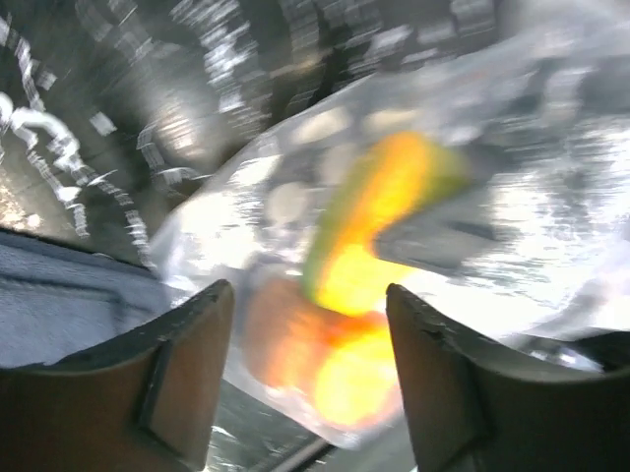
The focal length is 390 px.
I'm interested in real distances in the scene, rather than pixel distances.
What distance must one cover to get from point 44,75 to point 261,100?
105 mm

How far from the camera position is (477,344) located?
0.09 m

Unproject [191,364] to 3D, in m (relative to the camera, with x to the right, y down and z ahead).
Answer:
(-0.037, 0.037, 0.113)

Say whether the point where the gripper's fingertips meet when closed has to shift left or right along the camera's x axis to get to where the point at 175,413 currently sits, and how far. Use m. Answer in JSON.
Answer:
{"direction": "left", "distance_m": 0.035}

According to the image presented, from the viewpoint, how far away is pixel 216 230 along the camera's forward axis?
0.759ft

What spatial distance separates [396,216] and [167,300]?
137 millimetres

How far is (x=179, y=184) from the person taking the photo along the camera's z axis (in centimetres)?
21.6

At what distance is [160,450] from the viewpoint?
3.57 inches

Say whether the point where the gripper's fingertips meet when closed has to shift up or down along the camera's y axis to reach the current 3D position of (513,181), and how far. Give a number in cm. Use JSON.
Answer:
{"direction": "up", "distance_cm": 4.4}

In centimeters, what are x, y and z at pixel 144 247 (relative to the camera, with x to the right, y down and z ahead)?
(-9.8, 0.4, 21.7)

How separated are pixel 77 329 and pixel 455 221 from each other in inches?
7.57

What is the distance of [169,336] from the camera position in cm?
9.4

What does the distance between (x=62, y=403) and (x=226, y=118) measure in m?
0.19

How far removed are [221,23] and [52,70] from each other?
84 millimetres

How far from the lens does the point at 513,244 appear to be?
17.0cm

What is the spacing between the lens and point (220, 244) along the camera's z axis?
23.5cm

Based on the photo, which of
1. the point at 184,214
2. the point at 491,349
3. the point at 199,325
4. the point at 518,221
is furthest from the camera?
the point at 184,214

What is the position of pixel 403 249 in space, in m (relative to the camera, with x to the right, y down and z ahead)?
(0.041, 0.005, 0.183)

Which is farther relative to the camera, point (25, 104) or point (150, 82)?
point (150, 82)

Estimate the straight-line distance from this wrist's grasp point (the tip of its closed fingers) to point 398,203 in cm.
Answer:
6.6

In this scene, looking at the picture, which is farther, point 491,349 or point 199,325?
point 199,325

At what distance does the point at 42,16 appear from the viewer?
16.6 centimetres

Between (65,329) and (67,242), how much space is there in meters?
0.04

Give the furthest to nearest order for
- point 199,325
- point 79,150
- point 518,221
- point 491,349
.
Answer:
point 79,150 → point 518,221 → point 199,325 → point 491,349

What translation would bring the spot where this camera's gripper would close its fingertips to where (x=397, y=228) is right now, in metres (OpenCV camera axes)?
(0.040, -0.025, 0.032)

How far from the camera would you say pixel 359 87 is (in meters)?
0.25

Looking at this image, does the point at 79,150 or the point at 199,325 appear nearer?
the point at 199,325
